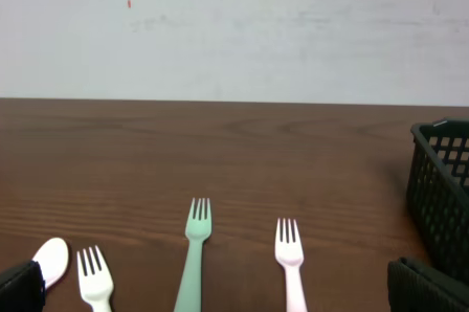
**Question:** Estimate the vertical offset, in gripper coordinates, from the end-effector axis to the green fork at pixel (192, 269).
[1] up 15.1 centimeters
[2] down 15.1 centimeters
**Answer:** 2

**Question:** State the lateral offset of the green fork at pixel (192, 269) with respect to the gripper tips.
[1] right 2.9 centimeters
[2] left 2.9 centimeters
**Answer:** 2

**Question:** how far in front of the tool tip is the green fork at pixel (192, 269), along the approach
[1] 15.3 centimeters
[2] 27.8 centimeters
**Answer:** 1

